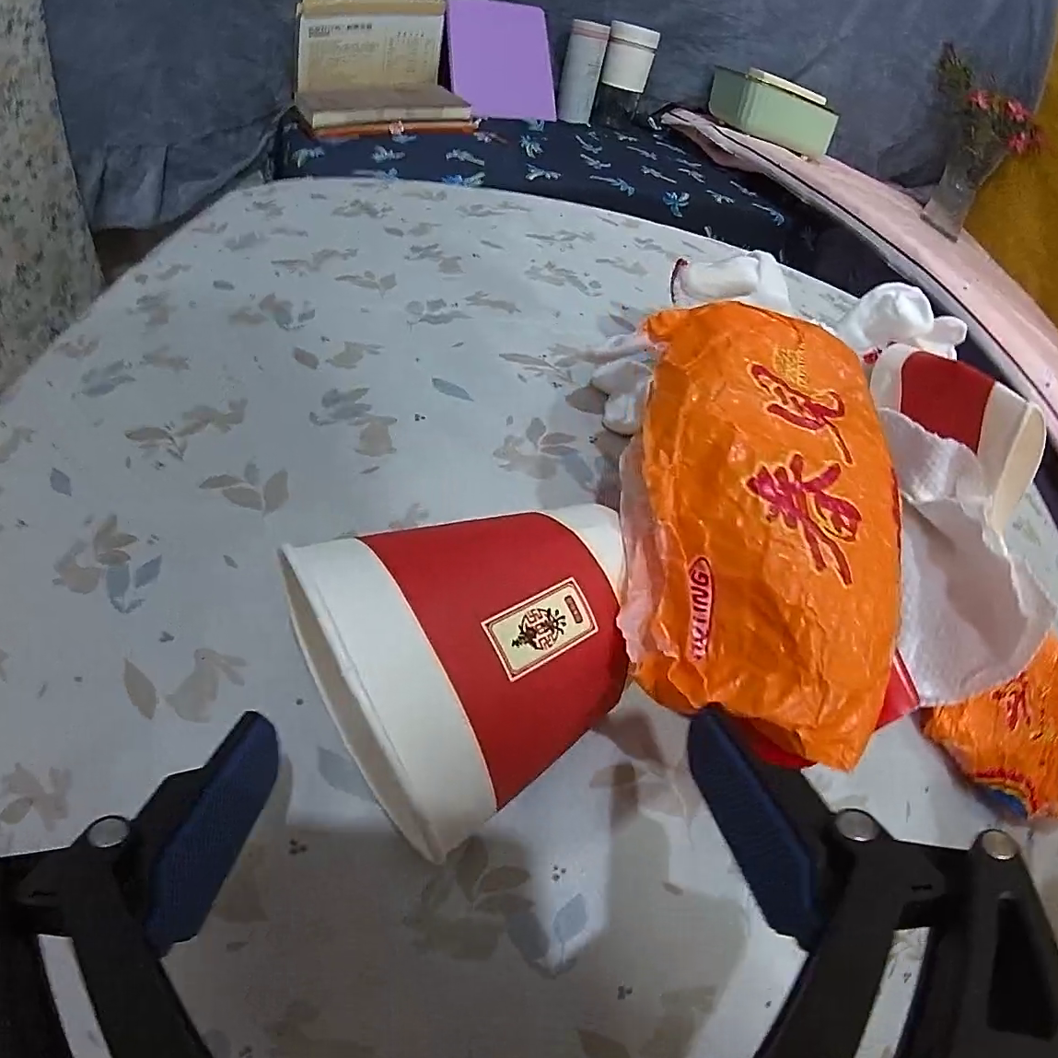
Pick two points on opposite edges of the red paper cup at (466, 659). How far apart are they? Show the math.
Real span ≈ 7.0 cm
Edges: (447, 525), (490, 815)
Span in the image = sqrt((490 - 447)^2 + (815 - 525)^2) = 293 px
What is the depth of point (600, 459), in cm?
21.1
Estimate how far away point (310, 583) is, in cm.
11.5
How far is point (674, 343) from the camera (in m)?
0.15
